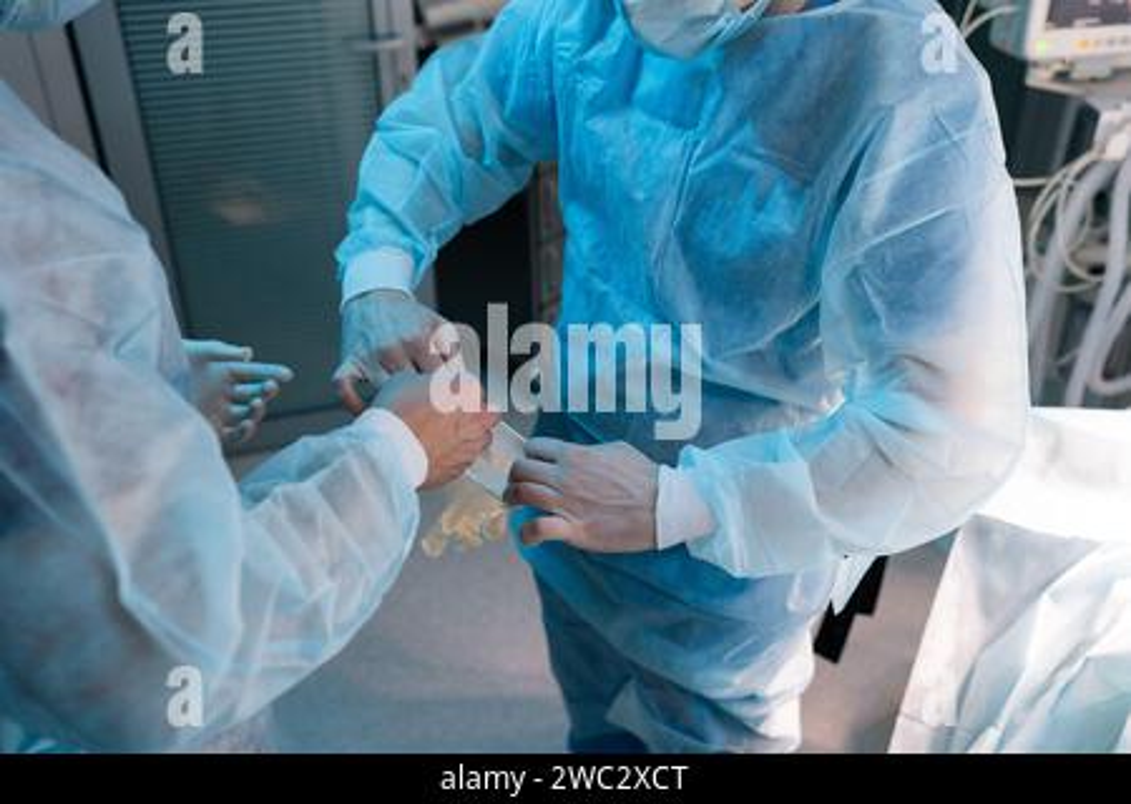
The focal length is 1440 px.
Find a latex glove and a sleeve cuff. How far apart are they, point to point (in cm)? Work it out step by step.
Latex glove: pixel (586, 496), depth ≈ 146.4 cm
Sleeve cuff: pixel (398, 443), depth ≈ 135.2 cm
Offset across the image ≈ 18.8 cm
Depth offset = 146.4 - 135.2 = 11.2 cm
Distance = √(offset across the image² + depth offset²) = √(18.8² + 11.2²) = 21.9 cm
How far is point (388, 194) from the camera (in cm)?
172.9
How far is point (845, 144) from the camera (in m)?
1.356
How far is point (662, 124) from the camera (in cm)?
147.2
